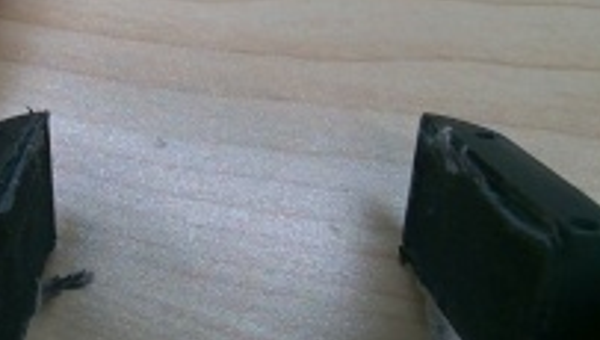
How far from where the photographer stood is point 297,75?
0.411ft

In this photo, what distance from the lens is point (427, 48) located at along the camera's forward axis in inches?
5.25

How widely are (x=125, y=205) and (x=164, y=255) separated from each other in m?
0.011

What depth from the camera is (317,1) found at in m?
0.134

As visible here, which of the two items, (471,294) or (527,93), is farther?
(527,93)

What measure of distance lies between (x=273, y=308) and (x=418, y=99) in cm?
5.0

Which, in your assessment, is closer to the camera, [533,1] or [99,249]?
[99,249]

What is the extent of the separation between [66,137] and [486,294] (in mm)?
73

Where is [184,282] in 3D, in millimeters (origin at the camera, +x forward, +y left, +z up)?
(104, 19, -18)

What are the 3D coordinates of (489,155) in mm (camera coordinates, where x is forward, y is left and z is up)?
(85, -23, 2)

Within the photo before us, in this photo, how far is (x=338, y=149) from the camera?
120 mm

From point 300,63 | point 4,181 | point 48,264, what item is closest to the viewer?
point 4,181

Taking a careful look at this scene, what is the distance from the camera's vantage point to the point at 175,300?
102 millimetres

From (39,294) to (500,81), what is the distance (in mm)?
94

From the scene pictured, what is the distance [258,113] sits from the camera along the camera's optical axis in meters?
0.120

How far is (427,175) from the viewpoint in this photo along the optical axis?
3.64 inches

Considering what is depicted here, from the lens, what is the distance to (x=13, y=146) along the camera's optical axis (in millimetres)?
77

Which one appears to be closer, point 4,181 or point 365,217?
point 4,181

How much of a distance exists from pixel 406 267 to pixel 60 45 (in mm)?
76

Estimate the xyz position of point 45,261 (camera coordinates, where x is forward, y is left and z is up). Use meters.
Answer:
(0.098, 0.040, -0.015)

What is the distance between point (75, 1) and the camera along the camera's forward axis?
12.4 centimetres

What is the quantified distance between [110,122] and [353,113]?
0.045 m

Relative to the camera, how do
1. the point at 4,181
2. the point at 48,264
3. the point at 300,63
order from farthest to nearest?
1. the point at 300,63
2. the point at 48,264
3. the point at 4,181
